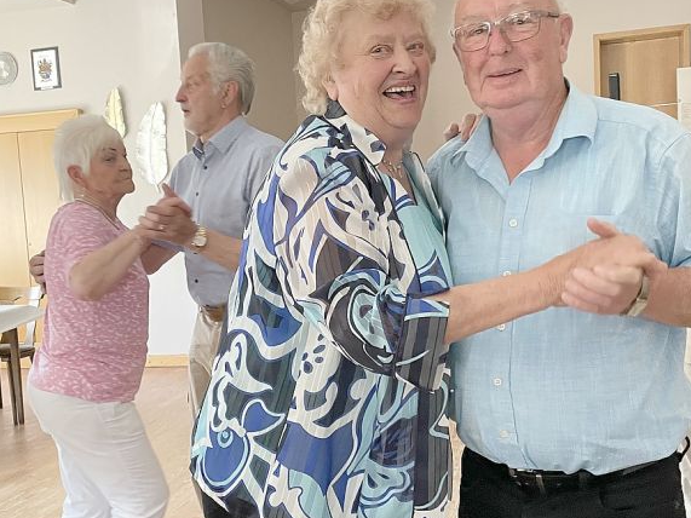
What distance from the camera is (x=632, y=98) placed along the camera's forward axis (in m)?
9.67

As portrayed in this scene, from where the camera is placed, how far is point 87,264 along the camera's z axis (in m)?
2.11

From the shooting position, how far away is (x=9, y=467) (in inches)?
177

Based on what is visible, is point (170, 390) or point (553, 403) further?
point (170, 390)

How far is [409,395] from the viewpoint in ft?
4.28

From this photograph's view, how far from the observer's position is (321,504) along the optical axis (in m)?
1.27

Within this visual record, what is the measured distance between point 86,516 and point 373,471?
1.30m

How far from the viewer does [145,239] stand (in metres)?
2.10

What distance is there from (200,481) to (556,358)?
0.63 m

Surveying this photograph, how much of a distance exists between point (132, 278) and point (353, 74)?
1.12 metres

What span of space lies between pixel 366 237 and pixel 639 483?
24.4 inches

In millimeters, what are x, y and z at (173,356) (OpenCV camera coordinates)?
(-1527, 865, 7177)

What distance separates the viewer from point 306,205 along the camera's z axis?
1.22 m

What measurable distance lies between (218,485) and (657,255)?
2.66 ft

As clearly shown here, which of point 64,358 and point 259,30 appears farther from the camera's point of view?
point 259,30

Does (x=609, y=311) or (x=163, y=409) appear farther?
(x=163, y=409)

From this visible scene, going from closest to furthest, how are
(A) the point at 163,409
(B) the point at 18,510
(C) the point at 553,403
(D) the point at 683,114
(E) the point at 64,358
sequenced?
(C) the point at 553,403 < (E) the point at 64,358 < (B) the point at 18,510 < (A) the point at 163,409 < (D) the point at 683,114

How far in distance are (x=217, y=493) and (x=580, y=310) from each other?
0.65 meters

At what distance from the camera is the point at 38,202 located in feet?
25.0

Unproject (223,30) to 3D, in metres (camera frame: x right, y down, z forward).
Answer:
(-1.25, -2.33, 8.30)

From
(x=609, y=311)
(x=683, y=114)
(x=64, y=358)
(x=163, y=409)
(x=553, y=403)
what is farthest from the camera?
(x=683, y=114)

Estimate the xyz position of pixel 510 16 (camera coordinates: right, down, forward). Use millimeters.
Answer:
(273, -405, 1396)

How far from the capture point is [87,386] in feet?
7.11
